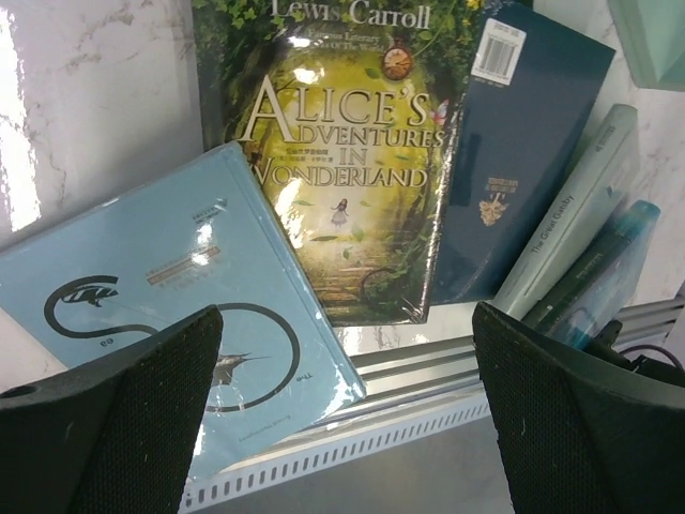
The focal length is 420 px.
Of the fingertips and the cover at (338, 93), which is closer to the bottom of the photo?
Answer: The fingertips.
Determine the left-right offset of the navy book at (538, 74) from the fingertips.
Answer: Right by 13.1 centimeters.
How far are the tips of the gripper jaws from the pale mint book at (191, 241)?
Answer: 12.1 centimeters.
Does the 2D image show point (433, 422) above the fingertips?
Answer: No.
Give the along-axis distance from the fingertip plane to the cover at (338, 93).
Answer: 13.6 centimeters.
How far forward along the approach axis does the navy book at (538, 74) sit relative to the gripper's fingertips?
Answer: 19.5 centimeters.
